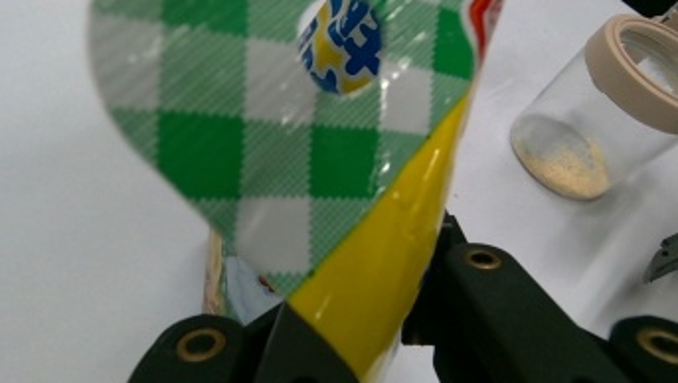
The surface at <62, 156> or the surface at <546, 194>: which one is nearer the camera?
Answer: surface at <62, 156>
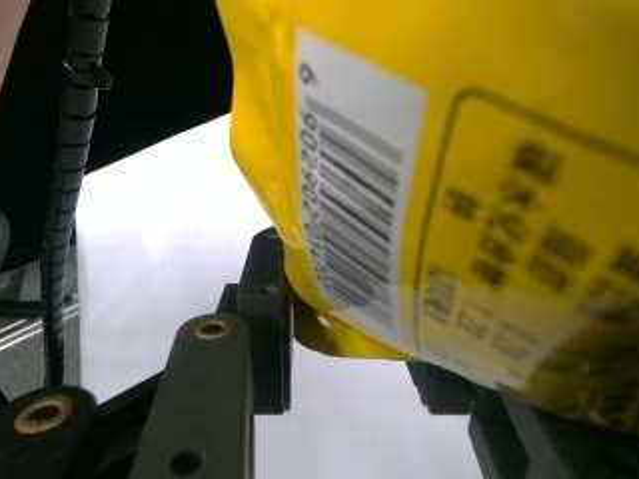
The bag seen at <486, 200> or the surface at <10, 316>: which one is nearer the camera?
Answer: bag seen at <486, 200>
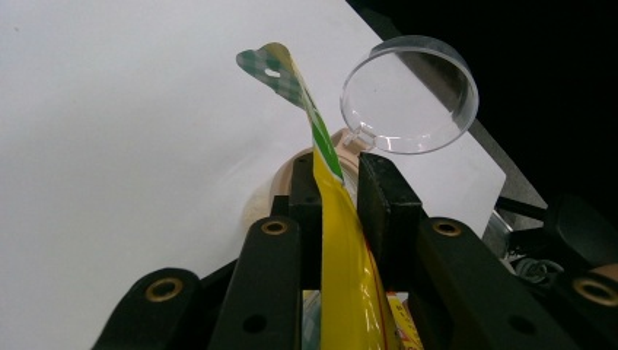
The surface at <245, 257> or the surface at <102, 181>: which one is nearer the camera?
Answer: surface at <245, 257>
